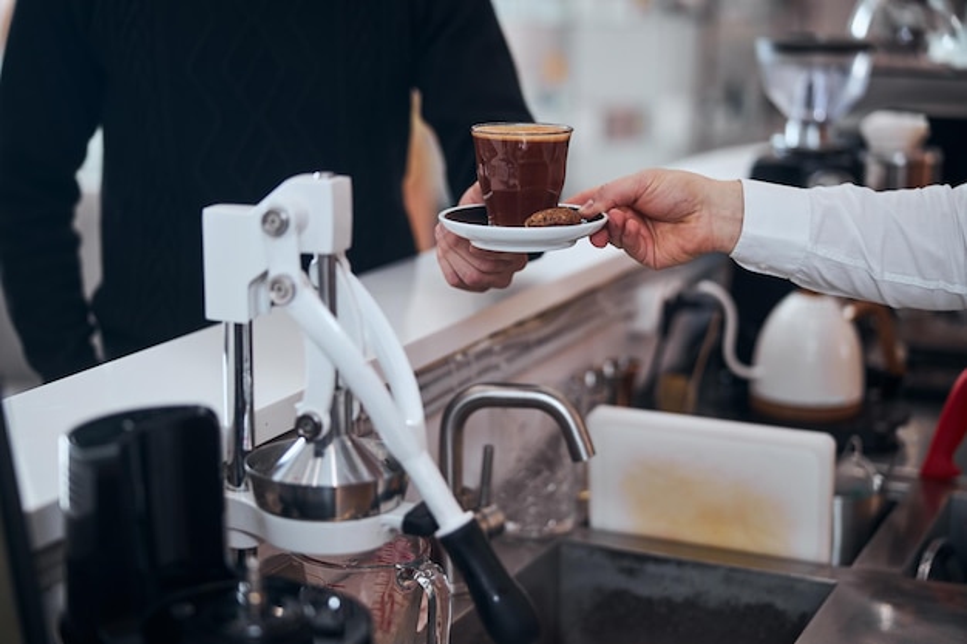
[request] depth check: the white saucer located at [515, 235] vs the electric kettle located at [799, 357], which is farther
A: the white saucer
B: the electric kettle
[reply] B
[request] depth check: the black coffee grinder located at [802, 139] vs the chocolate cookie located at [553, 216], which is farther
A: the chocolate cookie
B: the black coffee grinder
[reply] B
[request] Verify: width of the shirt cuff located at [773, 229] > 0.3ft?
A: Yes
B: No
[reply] B
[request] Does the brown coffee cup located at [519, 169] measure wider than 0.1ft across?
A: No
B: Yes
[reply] B
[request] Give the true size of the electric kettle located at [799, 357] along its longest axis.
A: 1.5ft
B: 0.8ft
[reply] B
